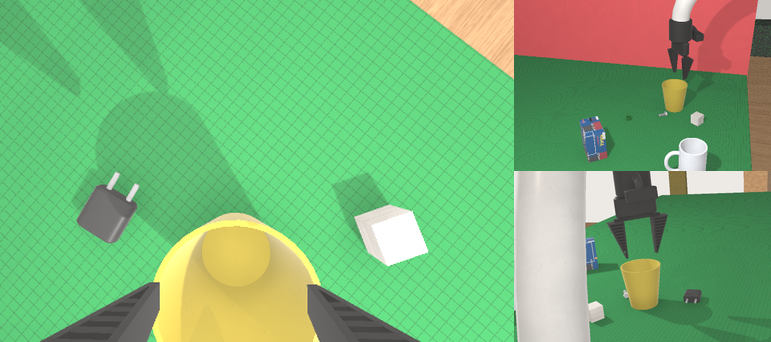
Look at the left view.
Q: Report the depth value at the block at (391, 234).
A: 8.0 inches
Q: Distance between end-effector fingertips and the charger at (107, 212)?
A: 5.7 inches
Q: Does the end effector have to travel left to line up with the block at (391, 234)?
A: No
